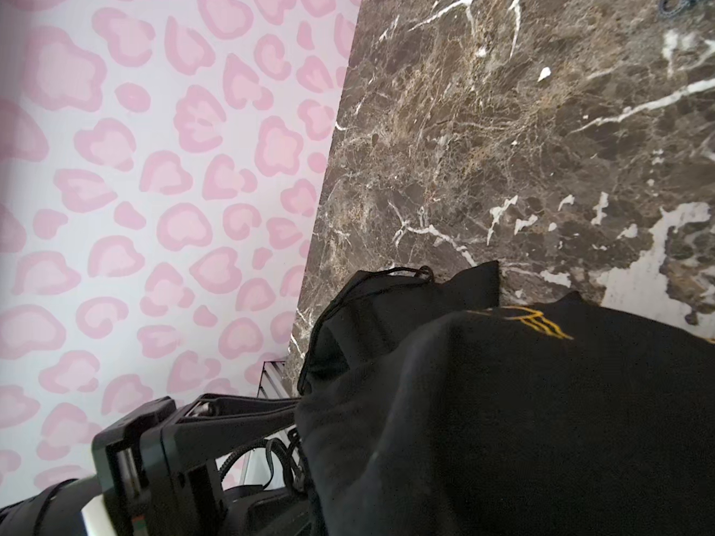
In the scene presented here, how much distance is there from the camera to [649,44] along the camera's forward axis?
0.203m

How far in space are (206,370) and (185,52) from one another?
0.454 meters

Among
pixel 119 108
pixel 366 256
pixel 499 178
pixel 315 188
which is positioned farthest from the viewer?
pixel 315 188

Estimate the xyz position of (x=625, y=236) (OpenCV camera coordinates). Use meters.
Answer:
(0.164, -0.018, 0.202)

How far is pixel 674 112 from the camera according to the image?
0.613 ft

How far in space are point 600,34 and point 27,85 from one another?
1.996ft

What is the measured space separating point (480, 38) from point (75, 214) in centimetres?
53.9

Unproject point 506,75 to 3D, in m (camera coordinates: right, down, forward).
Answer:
(0.129, -0.154, 0.297)

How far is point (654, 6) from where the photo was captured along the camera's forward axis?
0.203 m

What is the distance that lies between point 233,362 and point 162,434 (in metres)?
0.507

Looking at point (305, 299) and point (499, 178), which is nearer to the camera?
point (499, 178)

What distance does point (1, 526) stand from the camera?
0.194 metres

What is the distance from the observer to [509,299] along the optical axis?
0.875 ft

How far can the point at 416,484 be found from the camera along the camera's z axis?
3.14 inches

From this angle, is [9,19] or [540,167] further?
[9,19]

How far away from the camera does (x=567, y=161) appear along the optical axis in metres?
0.240

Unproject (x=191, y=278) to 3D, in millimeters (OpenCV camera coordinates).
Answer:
(-253, 16, 613)

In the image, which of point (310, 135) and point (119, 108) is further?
point (310, 135)

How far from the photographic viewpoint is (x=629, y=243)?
19.9 cm

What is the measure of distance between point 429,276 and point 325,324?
104mm

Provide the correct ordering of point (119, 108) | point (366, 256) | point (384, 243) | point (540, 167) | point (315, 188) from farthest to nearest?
point (315, 188), point (119, 108), point (366, 256), point (384, 243), point (540, 167)

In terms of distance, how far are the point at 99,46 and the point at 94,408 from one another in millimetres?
462

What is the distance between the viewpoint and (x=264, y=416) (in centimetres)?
20.3
